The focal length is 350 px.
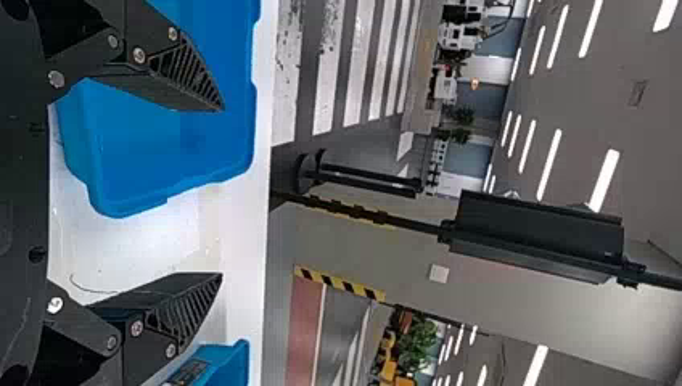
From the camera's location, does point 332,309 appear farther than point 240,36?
Yes

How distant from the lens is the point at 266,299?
2616 millimetres

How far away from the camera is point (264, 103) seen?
2.102 feet

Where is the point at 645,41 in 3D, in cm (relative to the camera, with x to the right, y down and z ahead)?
(311.1, -154.4, 353.0)

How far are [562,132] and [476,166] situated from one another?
19.047ft

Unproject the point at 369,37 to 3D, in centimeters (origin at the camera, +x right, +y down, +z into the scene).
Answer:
(28.7, -159.7, 359.4)

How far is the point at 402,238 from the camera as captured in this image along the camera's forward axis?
101.81 inches

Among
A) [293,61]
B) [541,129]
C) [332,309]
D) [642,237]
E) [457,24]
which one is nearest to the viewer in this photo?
[293,61]

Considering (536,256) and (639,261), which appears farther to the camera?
(639,261)

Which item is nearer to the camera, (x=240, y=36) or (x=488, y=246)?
(x=240, y=36)

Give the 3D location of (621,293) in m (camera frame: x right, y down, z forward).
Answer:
(1.762, 0.642, 2.167)

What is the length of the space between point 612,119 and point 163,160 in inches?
190.34

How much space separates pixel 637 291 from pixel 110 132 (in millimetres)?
2812

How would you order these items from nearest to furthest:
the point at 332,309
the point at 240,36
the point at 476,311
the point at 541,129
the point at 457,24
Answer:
the point at 240,36
the point at 476,311
the point at 332,309
the point at 541,129
the point at 457,24

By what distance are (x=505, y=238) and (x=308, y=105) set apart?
1.642 metres

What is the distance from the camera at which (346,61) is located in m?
3.147

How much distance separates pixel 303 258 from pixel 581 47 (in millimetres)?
5473

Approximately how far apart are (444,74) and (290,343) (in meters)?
7.401

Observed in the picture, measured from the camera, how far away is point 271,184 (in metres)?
2.313

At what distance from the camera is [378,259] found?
269.1 centimetres

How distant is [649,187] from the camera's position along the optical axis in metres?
2.937

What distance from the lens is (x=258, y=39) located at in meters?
0.577

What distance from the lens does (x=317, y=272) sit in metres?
2.905
